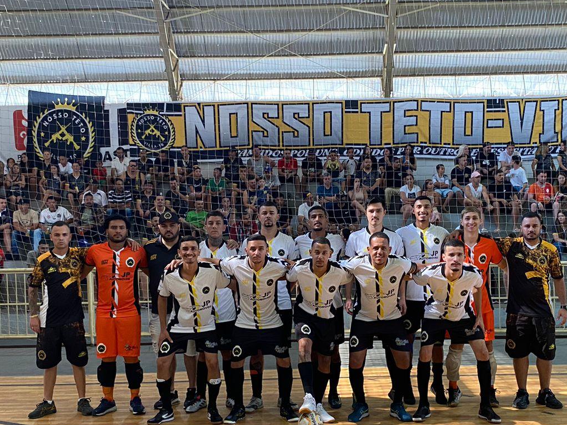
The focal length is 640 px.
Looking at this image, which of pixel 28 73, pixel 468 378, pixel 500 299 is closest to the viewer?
pixel 468 378

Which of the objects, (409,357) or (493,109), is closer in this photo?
(409,357)

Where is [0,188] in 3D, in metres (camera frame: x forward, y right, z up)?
(16.22, -6.83, 0.55)

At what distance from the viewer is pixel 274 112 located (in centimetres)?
1730

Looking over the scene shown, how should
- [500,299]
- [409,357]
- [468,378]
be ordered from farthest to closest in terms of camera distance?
[500,299] > [468,378] > [409,357]

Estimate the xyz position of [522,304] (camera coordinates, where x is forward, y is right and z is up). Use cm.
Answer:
(631, 241, -93)

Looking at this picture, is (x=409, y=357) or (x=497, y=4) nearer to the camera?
(x=409, y=357)

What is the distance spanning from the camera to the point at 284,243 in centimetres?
712

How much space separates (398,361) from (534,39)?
16.1 meters

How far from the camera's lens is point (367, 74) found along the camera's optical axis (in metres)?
20.2

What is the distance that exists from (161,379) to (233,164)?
1094 cm

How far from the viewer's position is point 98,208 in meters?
15.9

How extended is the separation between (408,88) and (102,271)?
15.3 meters

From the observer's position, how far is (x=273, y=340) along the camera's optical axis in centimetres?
621

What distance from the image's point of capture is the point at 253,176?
1646 cm

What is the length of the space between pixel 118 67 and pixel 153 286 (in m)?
14.6

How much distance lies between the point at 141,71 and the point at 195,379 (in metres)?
15.4

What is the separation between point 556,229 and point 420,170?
4342 millimetres

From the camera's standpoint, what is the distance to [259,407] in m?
6.53

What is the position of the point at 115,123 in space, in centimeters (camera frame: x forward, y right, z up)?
(1803, -453, 239)

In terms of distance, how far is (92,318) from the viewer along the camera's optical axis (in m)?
10.8

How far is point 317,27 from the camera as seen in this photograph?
19.3 meters

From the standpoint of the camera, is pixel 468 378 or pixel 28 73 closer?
pixel 468 378
